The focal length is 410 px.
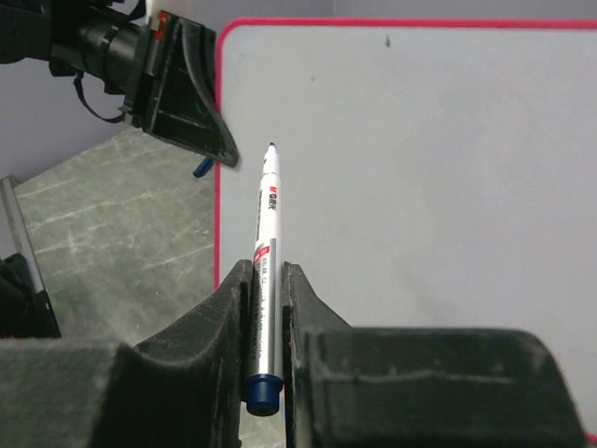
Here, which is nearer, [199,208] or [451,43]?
[451,43]

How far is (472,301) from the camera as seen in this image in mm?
322

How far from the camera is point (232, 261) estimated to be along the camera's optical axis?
1.271 ft

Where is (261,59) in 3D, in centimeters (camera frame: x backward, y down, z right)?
(-33.2, -13.6, -3.1)

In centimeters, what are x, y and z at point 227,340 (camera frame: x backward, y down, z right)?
(-8.4, 2.4, -1.5)

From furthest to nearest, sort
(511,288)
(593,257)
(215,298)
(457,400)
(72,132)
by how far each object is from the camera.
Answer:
(72,132) > (511,288) > (593,257) > (215,298) > (457,400)

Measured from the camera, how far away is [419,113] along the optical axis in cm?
31.5

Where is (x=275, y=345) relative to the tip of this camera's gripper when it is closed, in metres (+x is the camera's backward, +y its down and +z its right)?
(0.037, 0.016, 0.004)

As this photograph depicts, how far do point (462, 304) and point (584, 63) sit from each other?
0.188 metres

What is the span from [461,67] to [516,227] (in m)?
0.126

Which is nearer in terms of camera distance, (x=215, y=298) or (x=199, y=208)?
(x=215, y=298)

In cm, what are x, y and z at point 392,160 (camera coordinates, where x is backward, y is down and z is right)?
(-32.5, -5.1, 7.5)

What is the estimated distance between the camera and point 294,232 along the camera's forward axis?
357 mm

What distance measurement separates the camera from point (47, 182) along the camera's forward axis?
2.139 feet

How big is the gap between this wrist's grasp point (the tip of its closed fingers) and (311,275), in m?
0.210

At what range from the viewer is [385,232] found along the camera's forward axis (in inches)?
12.85

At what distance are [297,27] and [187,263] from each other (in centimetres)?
31.5

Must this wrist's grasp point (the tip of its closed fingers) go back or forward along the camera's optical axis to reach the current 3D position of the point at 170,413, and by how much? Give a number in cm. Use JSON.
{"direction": "back", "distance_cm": 9.5}

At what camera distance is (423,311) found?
333 millimetres

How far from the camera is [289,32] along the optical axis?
0.320 m

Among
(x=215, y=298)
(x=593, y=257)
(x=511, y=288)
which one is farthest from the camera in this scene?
(x=511, y=288)

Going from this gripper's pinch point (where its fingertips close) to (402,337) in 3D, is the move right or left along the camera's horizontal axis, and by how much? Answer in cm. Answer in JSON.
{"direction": "right", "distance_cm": 1.9}

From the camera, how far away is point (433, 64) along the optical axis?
11.96 inches

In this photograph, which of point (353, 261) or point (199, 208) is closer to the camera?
point (353, 261)

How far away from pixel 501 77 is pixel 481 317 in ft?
0.602

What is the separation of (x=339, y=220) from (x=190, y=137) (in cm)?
15.1

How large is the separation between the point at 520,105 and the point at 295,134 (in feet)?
0.554
